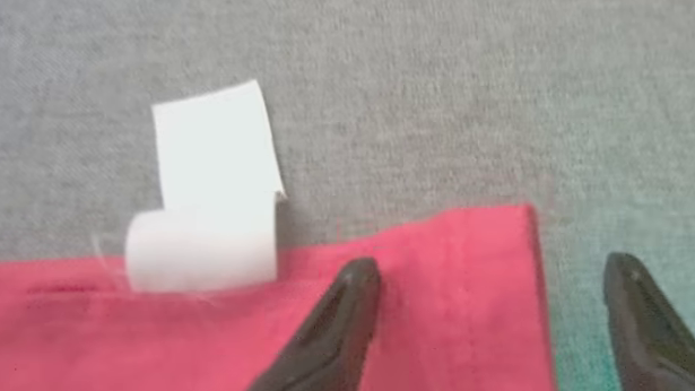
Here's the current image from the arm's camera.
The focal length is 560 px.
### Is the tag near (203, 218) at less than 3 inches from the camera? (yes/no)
no

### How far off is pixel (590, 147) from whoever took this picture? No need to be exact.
around 5 inches

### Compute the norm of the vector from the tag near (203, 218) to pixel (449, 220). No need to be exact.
around 2 inches

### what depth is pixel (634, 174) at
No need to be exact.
around 5 inches

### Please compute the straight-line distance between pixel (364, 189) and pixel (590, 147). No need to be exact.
around 2 inches

